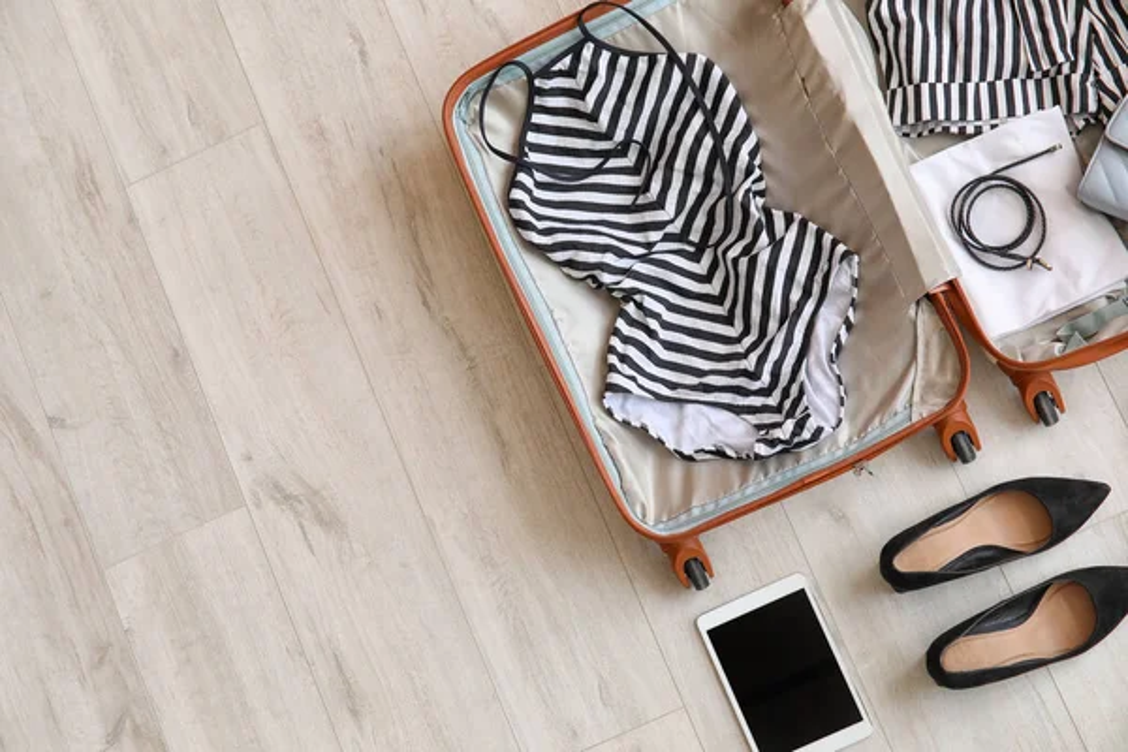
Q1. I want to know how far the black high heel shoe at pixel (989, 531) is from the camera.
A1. around 1.77 metres

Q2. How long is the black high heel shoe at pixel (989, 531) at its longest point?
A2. around 0.26 metres

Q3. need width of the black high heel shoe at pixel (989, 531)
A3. around 0.08 metres

